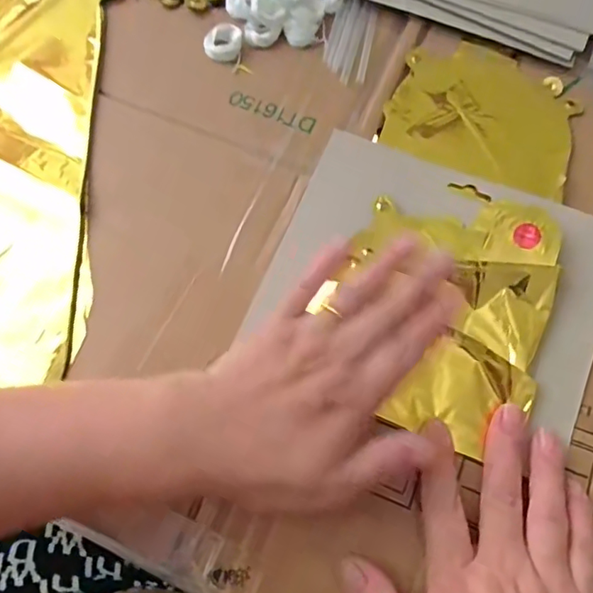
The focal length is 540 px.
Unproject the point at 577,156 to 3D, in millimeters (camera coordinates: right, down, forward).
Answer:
(187, -93, 362)

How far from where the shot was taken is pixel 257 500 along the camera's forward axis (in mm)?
230

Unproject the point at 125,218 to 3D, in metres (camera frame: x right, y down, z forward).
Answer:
(-0.108, -0.049, 0.342)

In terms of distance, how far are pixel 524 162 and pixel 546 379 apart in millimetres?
146

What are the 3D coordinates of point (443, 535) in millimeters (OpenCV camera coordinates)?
(72, 116, 264)

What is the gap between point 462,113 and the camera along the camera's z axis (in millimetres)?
374

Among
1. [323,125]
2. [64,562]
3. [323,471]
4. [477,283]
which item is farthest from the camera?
[64,562]

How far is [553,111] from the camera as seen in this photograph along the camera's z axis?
0.38 m

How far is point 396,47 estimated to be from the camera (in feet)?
1.32

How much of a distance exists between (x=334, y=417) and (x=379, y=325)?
0.172ft

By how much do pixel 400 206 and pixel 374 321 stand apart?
0.10m

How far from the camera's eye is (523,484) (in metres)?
0.28

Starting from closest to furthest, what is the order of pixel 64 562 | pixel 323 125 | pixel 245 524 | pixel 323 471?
pixel 323 471, pixel 245 524, pixel 323 125, pixel 64 562

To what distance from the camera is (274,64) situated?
402 mm

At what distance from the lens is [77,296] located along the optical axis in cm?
33.5

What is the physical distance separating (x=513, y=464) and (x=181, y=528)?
177 millimetres

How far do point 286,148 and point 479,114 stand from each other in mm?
135

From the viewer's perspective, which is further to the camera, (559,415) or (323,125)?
(323,125)

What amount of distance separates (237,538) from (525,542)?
0.14 m

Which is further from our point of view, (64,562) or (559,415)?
(64,562)

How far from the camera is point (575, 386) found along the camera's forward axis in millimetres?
304

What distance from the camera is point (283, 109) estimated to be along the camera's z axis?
1.258 ft
